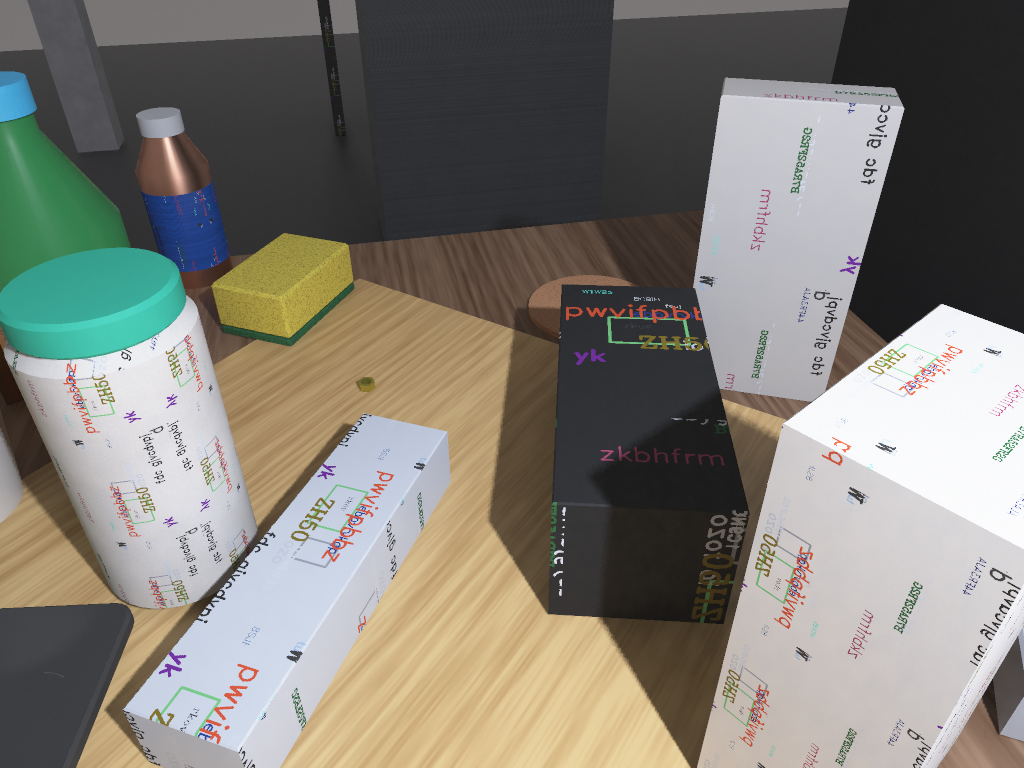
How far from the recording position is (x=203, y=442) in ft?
1.073

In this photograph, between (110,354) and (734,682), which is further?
(110,354)

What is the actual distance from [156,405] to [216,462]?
0.150 feet

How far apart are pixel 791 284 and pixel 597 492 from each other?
20.7 cm

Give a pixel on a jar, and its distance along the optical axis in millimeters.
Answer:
[132, 420], 298 millimeters

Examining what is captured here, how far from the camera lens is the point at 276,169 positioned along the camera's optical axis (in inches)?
103.36

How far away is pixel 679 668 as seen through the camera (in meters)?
0.336

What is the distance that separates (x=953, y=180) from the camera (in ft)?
1.897

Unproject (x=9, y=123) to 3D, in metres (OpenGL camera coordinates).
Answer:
(-0.207, 0.107, -0.323)

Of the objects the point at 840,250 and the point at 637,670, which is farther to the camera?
the point at 840,250

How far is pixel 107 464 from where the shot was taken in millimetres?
306

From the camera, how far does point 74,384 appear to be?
28.3 centimetres

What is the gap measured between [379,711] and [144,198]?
43.6cm

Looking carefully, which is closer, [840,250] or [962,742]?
[962,742]

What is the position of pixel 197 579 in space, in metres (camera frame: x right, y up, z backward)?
(-0.142, -0.088, -0.353)

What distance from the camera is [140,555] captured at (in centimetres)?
33.6

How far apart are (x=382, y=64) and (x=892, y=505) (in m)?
1.752

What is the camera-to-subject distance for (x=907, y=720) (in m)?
0.207
